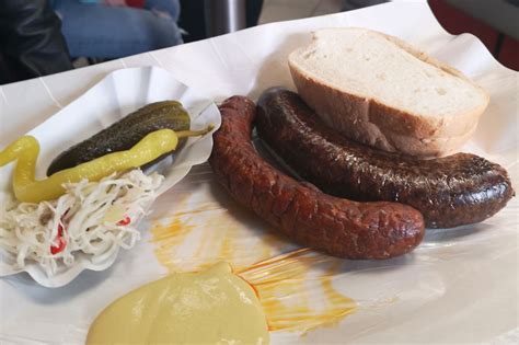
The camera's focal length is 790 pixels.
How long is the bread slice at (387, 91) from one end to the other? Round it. 12 centimeters
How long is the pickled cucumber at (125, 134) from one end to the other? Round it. 8 centimeters
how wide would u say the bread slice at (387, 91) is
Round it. 7 centimeters
